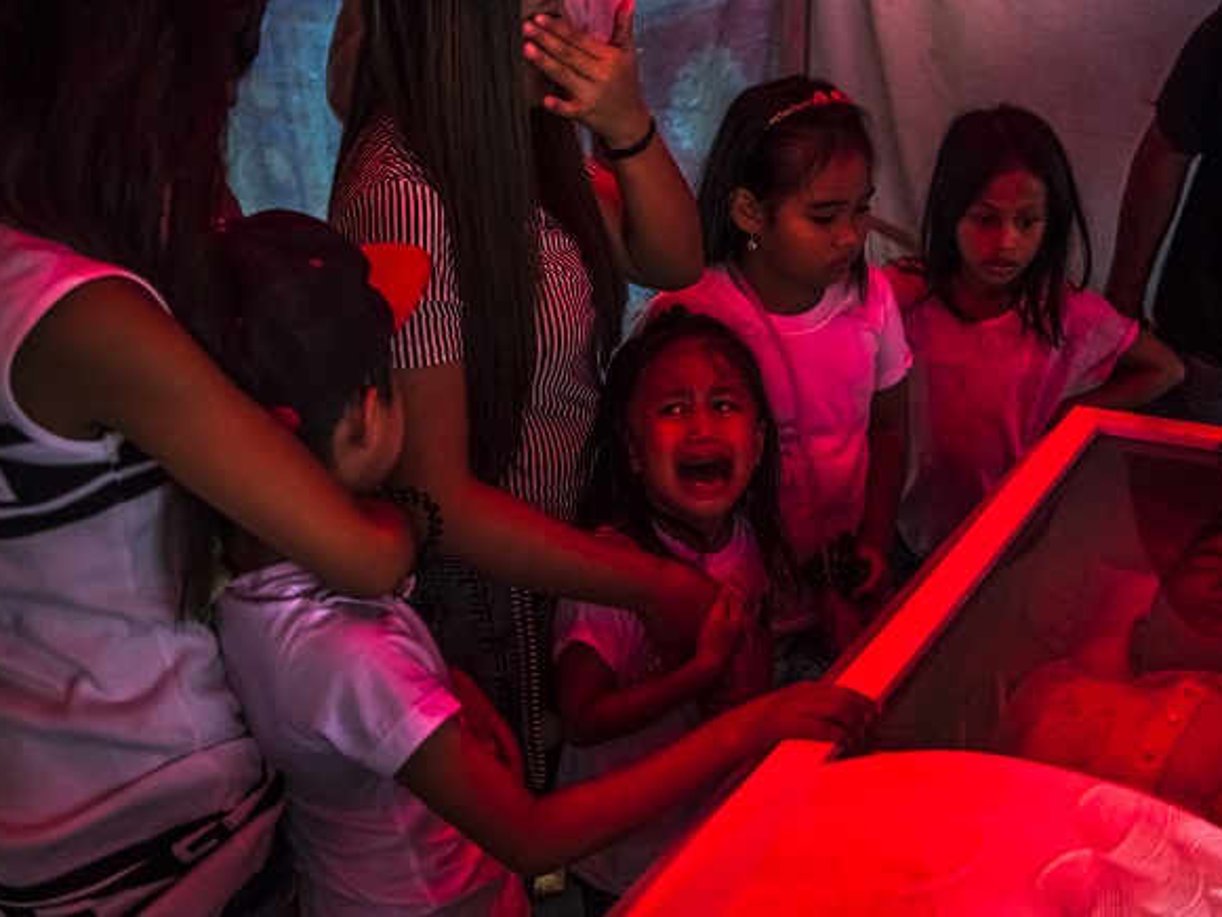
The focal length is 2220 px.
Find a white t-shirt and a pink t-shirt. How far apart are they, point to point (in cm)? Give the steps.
White t-shirt: at (642, 665), depth ≈ 219.8 cm
Pink t-shirt: at (987, 396), depth ≈ 273.5 cm
Difference in the image plane ≈ 47.1 cm
Depth difference = 273.5 − 219.8 = 53.7 cm
Distance = √(difference in the image plane² + depth difference²) = √(47.1² + 53.7²) = 71.4 cm
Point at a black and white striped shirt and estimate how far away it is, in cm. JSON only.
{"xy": [438, 314], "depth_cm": 195.7}
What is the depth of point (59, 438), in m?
1.661
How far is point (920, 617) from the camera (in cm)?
184.0
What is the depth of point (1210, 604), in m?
2.004
